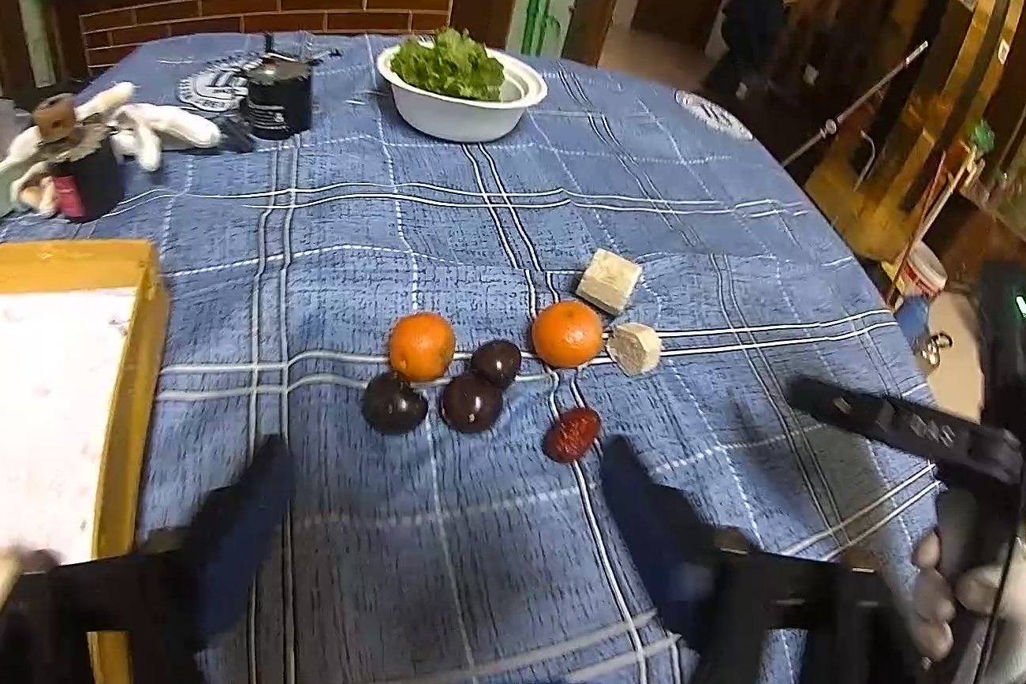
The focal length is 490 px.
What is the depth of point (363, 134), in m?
0.378
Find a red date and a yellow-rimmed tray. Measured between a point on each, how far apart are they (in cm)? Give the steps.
Red date: at (573, 433), depth: about 21.1 cm
Yellow-rimmed tray: at (134, 333), depth: about 18.6 cm
Difference across the image: about 20.3 cm
Depth difference = 21.1 - 18.6 = 2.5 cm
Straight-line distance = sqrt(difference across the image^2 + depth difference^2) = sqrt(20.3^2 + 2.5^2) = 20.5 cm
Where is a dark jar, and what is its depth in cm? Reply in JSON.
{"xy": [83, 167], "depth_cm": 25.1}
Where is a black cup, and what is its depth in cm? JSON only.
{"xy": [280, 100], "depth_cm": 34.8}
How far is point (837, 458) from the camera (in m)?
0.229
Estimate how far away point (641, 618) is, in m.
0.167
